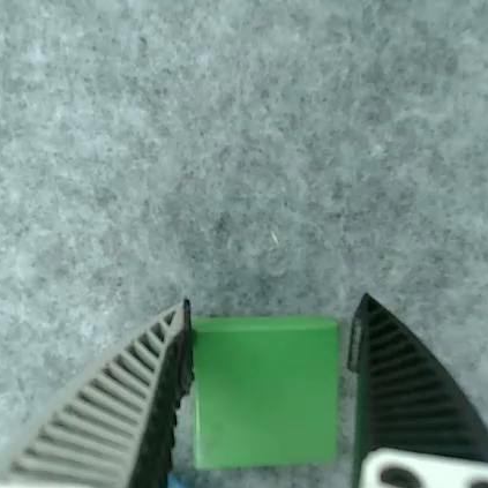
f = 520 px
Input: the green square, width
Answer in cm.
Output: around 3.4 cm
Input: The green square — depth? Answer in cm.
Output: around 12.5 cm
